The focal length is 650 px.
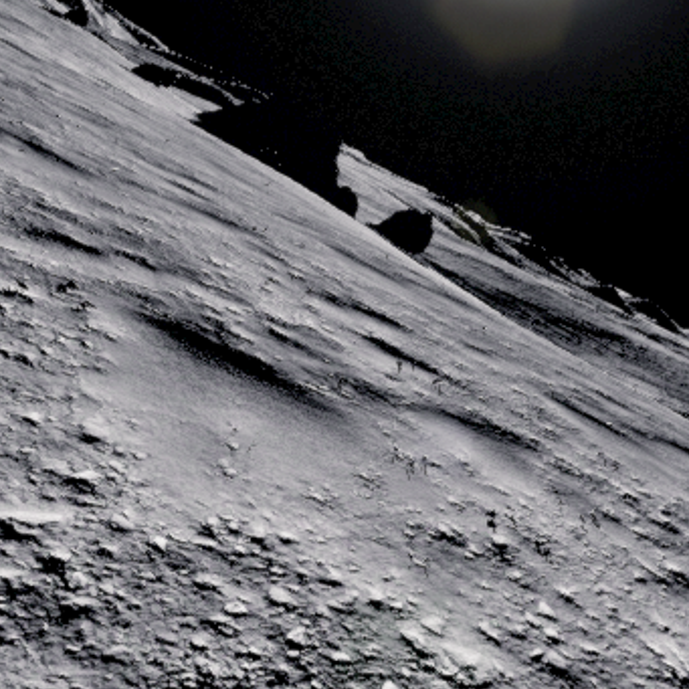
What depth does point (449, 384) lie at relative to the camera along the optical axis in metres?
4.95

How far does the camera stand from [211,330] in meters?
3.74

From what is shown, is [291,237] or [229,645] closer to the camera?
[229,645]

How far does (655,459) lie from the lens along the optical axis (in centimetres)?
577

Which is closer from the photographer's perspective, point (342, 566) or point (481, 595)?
point (342, 566)

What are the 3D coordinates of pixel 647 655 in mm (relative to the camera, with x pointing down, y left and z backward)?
(1191, -1161, -2346)

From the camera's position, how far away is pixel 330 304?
18.7ft

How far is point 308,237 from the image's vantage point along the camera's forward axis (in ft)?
29.3

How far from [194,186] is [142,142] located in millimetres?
2404

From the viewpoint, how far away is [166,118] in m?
17.3

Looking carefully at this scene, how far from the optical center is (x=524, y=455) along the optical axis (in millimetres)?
4072

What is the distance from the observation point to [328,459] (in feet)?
9.27

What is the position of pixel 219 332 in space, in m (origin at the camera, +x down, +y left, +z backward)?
(-0.07, 0.66, -3.77)

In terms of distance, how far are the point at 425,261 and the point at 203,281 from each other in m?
57.2

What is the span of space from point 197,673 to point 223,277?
3617 mm

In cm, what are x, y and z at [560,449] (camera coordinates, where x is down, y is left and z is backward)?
(78, -162, -462)

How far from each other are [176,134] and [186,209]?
834cm

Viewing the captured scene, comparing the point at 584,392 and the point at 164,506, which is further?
the point at 584,392

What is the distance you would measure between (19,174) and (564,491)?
14.6 feet

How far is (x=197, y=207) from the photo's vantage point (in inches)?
285

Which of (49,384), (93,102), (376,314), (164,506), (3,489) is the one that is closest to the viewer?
(3,489)

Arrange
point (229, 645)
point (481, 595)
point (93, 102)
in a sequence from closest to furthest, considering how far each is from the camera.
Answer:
point (229, 645) < point (481, 595) < point (93, 102)

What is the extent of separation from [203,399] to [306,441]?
1.53ft
